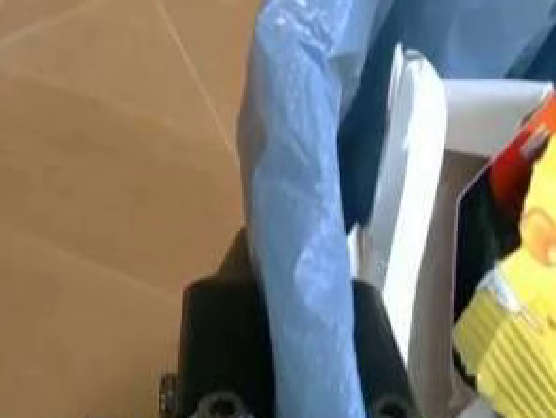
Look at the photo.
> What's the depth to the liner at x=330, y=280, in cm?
10.2 cm or so.
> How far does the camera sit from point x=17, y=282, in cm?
The depth is 51.2 cm.
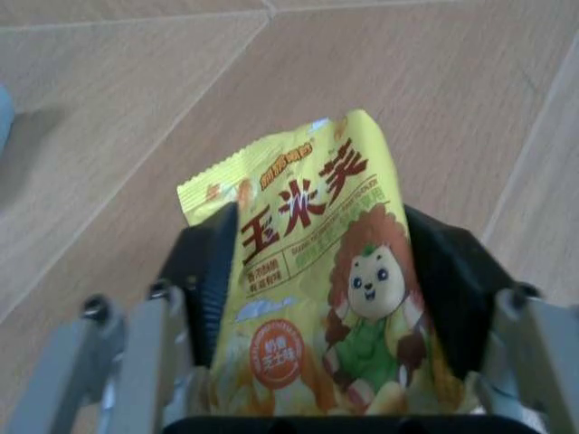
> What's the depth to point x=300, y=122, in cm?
15.8 cm or so.
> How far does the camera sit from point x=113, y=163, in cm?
The depth is 15.0 cm.
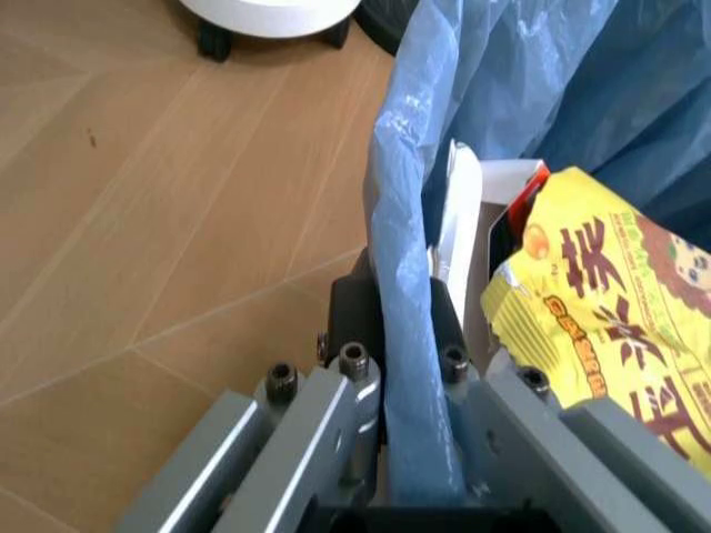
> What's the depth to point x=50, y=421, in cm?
39.5 cm or so.
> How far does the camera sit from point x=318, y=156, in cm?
The depth is 60.4 cm.
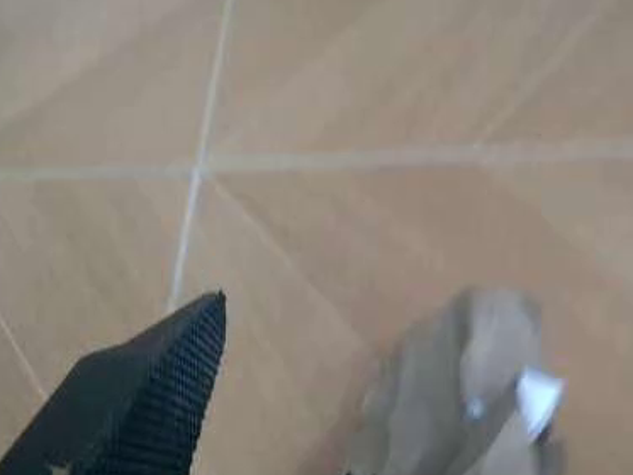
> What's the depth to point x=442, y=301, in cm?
33.6 cm or so.
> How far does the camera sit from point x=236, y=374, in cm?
The depth is 33.4 cm.
